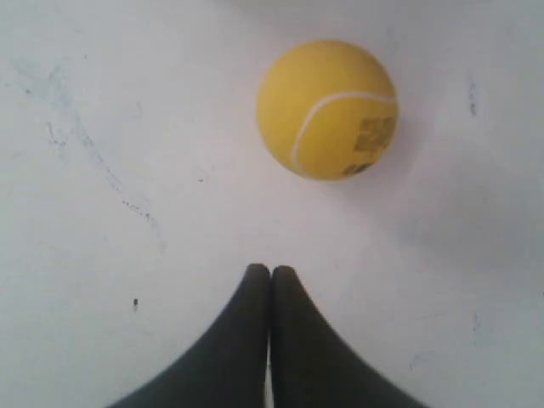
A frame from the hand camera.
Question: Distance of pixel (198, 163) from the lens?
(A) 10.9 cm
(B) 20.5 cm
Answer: (B)

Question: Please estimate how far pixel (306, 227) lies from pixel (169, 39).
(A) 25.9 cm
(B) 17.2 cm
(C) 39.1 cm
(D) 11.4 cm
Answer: (D)

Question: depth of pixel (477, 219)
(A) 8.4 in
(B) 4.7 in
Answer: (A)

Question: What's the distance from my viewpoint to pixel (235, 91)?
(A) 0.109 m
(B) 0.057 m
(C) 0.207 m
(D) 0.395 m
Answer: (C)

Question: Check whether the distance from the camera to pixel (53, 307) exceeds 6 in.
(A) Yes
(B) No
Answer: (A)

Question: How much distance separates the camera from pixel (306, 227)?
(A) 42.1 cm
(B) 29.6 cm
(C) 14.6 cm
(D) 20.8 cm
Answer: (D)

